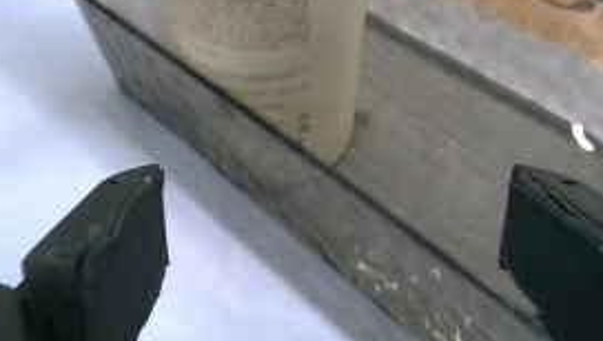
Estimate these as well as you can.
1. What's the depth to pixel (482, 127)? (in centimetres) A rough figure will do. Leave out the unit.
26
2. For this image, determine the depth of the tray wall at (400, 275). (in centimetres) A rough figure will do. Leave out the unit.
17
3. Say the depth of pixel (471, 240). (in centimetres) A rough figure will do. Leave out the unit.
23
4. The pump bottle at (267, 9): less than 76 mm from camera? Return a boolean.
False
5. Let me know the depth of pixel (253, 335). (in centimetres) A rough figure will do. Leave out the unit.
20
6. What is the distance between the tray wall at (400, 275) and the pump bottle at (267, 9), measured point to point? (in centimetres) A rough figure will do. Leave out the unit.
10
